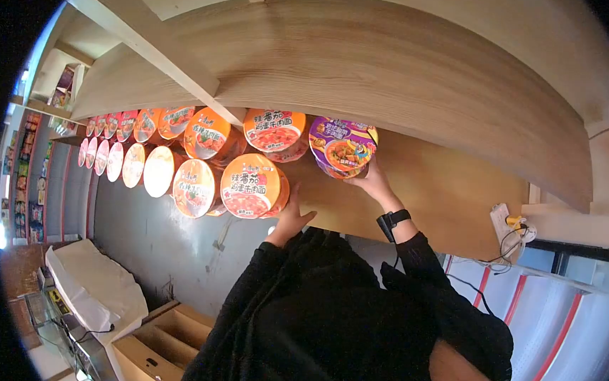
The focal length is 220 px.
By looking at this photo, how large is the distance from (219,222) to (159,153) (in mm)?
947

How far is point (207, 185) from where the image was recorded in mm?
446

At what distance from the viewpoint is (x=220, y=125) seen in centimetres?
45.5

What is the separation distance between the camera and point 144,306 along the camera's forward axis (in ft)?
3.633

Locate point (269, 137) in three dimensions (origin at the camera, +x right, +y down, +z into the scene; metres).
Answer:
(-0.074, -0.109, 0.440)

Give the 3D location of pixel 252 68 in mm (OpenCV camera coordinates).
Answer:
(-89, -202, 313)

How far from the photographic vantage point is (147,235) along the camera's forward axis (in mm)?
1467

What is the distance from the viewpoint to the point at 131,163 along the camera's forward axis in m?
0.496

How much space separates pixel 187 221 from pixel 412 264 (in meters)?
1.507

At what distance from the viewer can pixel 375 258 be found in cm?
46.6

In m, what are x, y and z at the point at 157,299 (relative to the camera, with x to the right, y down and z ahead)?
(-1.257, 0.870, 1.348)

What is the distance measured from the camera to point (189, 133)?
0.471m

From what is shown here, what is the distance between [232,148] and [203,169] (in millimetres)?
109

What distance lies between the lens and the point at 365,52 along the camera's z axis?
29.0cm

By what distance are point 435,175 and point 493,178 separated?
19.4cm

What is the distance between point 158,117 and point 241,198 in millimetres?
365

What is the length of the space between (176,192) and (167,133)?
0.166m

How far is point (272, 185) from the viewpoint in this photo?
42.8cm
